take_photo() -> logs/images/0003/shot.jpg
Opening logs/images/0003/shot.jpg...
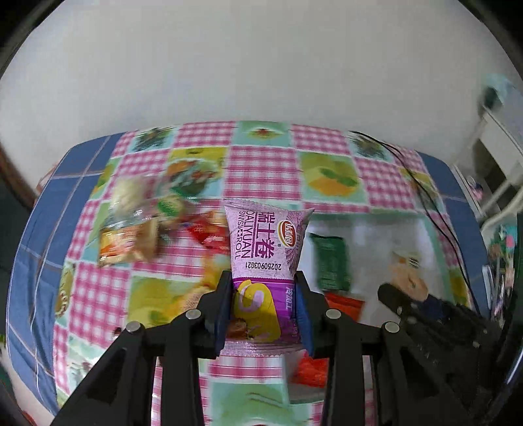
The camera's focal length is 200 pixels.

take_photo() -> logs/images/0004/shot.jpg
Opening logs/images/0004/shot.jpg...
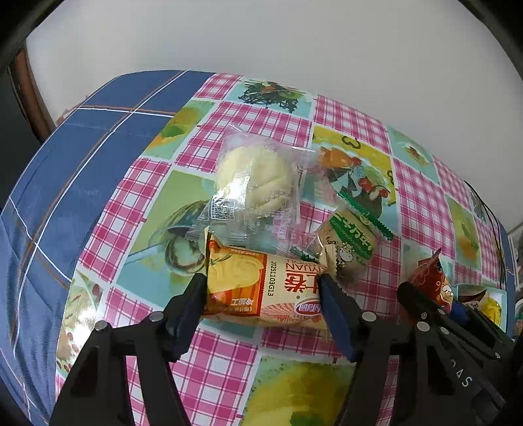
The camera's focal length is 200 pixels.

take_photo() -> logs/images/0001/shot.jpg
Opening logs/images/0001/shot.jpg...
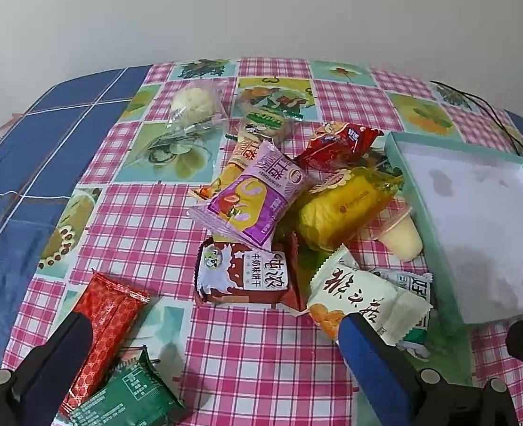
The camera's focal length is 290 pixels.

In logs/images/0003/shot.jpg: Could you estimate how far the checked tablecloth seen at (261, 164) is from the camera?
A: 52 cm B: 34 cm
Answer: B
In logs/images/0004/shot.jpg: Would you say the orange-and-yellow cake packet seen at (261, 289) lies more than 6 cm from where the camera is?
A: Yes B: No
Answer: A
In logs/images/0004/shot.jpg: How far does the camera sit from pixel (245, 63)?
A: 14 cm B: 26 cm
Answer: B
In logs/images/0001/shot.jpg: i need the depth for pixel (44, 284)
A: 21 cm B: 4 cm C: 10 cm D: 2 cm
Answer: A
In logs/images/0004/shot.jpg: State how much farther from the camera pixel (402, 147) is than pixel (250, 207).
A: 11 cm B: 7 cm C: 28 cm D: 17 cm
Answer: A
